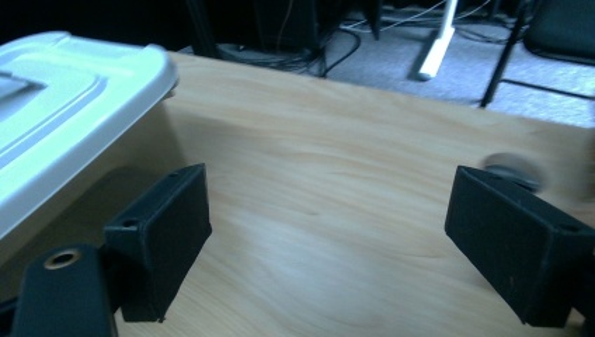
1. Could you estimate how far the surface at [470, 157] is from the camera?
284 millimeters from the camera.
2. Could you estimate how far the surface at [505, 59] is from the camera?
846 millimeters from the camera.
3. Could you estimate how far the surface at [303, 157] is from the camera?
307 millimeters from the camera.
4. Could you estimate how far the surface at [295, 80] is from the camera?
405 millimeters from the camera.
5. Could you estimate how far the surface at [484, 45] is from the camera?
1578 millimeters from the camera.
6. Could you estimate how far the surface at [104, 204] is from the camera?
294 millimeters from the camera.
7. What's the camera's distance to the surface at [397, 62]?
Approximately 1553 millimeters.
